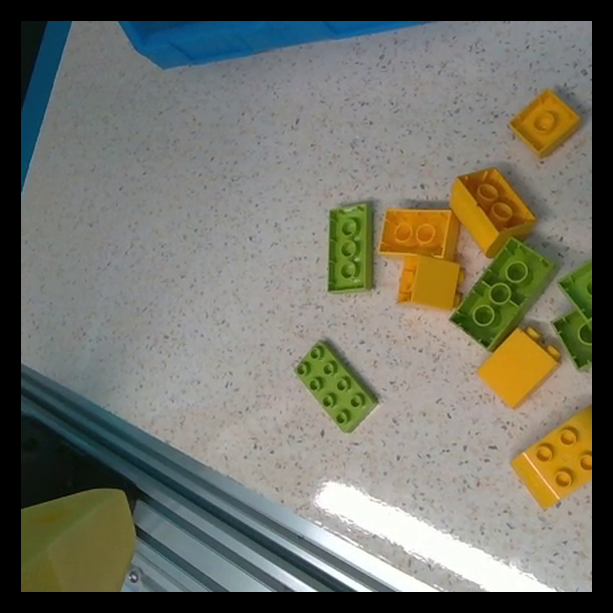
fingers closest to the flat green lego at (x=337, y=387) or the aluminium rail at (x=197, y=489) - The flat green lego
